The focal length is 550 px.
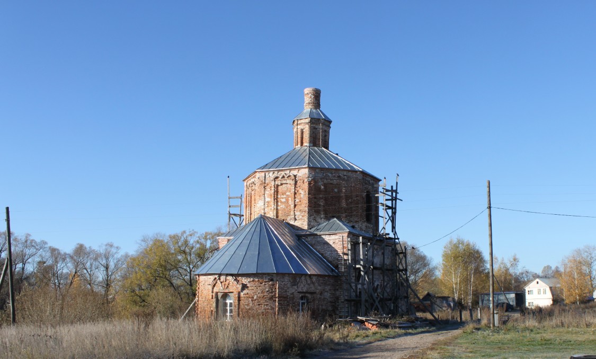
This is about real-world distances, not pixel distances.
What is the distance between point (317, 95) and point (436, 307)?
70.7ft

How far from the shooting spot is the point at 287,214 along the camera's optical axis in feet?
87.0

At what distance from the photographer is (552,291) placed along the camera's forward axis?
212 ft

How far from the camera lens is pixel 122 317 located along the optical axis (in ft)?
83.2

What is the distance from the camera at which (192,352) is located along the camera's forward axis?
36.7ft

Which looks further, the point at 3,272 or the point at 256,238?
the point at 256,238

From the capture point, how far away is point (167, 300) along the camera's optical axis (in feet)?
109

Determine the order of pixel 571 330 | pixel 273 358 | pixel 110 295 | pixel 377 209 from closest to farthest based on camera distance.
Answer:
pixel 273 358, pixel 571 330, pixel 377 209, pixel 110 295

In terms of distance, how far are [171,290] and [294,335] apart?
23.6 meters

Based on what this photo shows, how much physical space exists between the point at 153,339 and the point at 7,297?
80.1 feet

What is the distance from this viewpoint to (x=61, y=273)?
5334 centimetres

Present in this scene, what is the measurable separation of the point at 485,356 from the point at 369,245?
12.8 metres

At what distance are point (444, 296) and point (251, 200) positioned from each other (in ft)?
85.8

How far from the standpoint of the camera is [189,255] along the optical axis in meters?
38.4

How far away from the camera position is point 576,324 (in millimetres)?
20078

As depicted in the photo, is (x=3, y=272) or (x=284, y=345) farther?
(x=3, y=272)

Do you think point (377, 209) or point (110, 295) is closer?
point (377, 209)

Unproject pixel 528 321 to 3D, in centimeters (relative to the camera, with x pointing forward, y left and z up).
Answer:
(2106, -878, -541)

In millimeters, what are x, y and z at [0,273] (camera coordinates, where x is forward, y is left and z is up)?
(39281, 21155, -6663)

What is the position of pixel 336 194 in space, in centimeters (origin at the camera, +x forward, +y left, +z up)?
(2652, -185, -71)

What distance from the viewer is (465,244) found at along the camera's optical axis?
50281 millimetres

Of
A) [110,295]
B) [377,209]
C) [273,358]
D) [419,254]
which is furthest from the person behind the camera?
[419,254]

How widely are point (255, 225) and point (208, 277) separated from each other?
3427 mm
